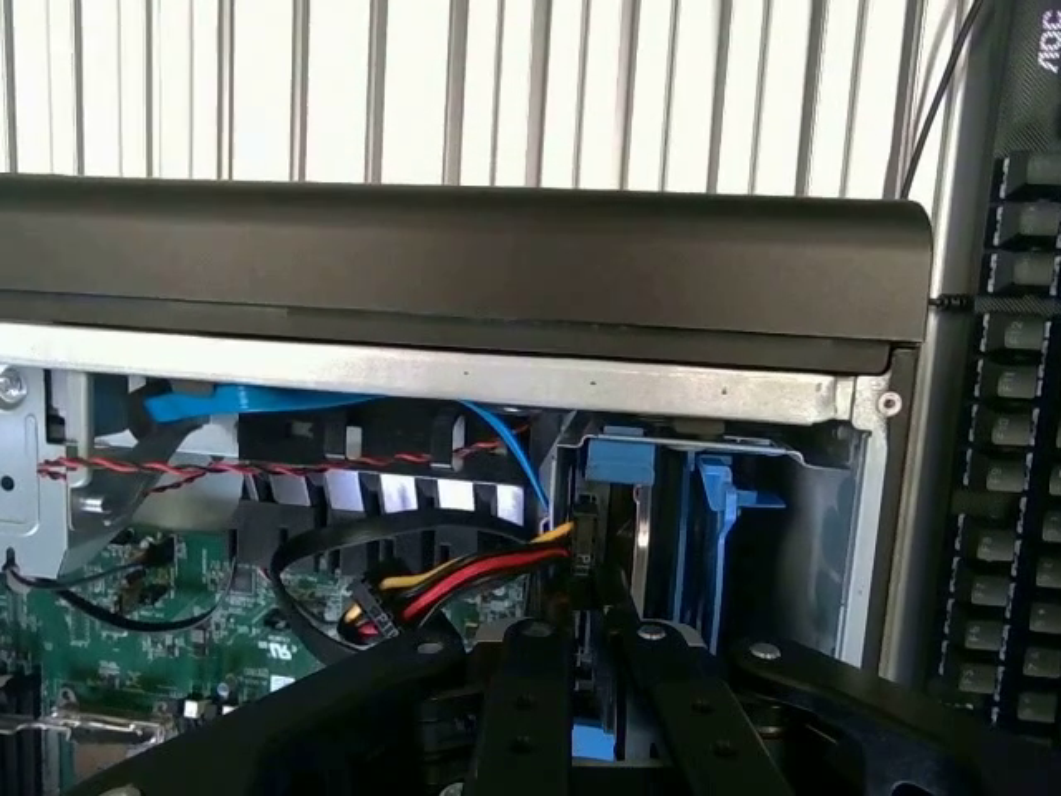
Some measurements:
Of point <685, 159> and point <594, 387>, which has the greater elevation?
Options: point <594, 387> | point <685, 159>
point <594, 387>

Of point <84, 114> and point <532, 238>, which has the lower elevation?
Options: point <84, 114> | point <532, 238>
point <84, 114>

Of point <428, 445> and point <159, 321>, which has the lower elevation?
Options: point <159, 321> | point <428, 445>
point <428, 445>

